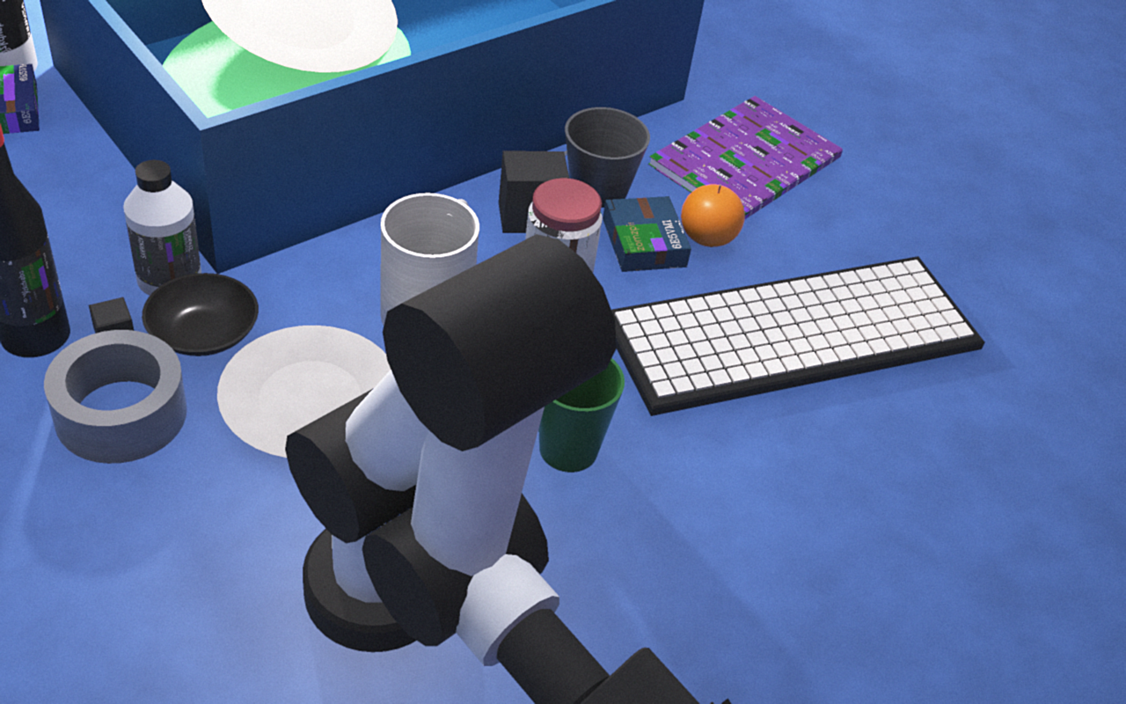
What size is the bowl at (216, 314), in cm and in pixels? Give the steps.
Actual size ≈ 10.1 cm
Edge pixels: (142, 314), (257, 314)
Size in pixels = 257 - 142 = 115 px
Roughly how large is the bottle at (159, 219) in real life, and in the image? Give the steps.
Actual size ≈ 11.4 cm
Edge pixels: (150, 160), (170, 280)
Size in pixels = √((170 - 150)² + (280 - 160)²) = 122 px
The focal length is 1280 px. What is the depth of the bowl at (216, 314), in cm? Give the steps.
Distance from the camera = focal length · actual size / size in pixels = 1280 · 10.1 / 115 = 112.4 cm
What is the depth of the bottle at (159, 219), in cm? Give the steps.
Distance from the camera = focal length · actual size / size in pixels = 1280 · 11.4 / 122 = 119.6 cm
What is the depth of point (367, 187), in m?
1.289
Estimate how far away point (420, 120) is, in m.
1.274
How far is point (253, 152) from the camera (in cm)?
116.9
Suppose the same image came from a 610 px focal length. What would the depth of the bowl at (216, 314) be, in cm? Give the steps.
Distance from the camera = focal length · actual size / size in pixels = 610 · 10.1 / 115 = 53.6 cm
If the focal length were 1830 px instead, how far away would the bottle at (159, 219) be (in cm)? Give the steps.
Distance from the camera = focal length · actual size / size in pixels = 1830 · 11.4 / 122 = 171.0 cm
